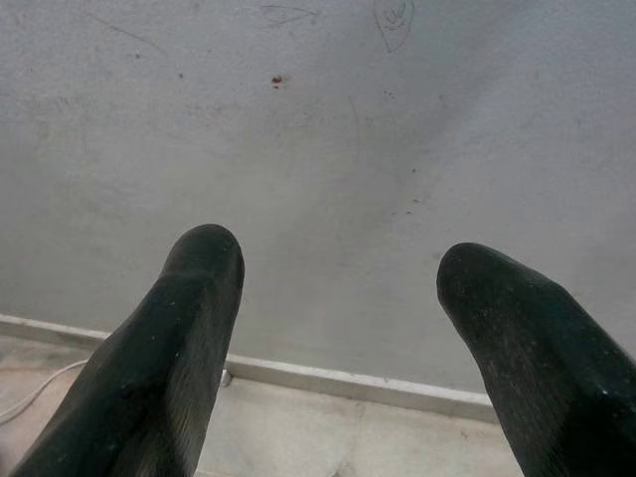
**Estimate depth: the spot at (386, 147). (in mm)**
411

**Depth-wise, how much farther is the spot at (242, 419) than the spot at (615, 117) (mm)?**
457

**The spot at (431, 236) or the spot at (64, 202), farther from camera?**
spot at (64, 202)

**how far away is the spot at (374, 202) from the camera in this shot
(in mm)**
463

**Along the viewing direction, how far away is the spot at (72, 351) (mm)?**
908

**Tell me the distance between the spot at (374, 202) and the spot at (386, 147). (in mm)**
73

